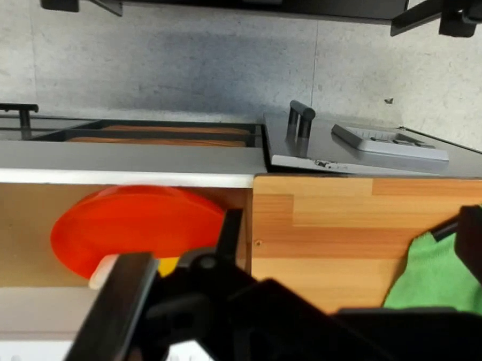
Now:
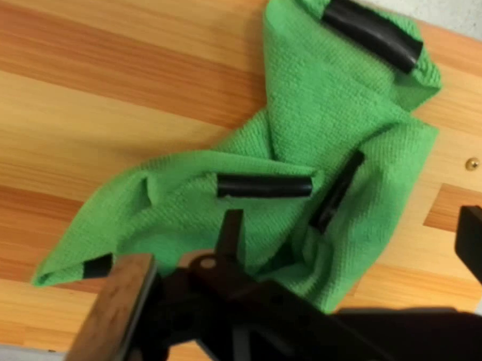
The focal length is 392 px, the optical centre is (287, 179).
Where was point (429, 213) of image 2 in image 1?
out of view
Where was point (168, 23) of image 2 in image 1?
[427, 215]
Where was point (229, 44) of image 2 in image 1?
hidden
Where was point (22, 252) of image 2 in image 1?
hidden
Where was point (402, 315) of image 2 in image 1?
on the gripper
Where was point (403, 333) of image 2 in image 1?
on the gripper
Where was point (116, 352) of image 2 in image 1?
on the gripper
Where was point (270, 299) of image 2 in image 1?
on the gripper
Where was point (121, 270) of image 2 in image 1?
on the gripper
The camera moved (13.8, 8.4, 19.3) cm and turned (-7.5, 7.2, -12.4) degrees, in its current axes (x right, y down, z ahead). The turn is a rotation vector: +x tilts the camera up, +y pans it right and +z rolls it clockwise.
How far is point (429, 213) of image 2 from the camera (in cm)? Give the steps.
Match in image 1: out of view, so can't triangulate
Depth by eye ≈ 24.9 cm
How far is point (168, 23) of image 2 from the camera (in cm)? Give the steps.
Match in image 1: (427, 215)
Lens distortion: small
With the camera's turn undone = (427, 215) rotated by (7.5, -7.2, 12.4) degrees = (368, 186)
Parallax in x = 368 − 168 = 200 px
Pixels from centre = 368 − 287 = 81 px
Depth = (focal length × move right − pixels from centre × move ahead) ÷ parallax = (392 × 13.8 − 81 × 19.3) ÷ 200 = (5409.6 − 1563.3) ÷ 200 = 3846.3 ÷ 200 = 19.2 cm
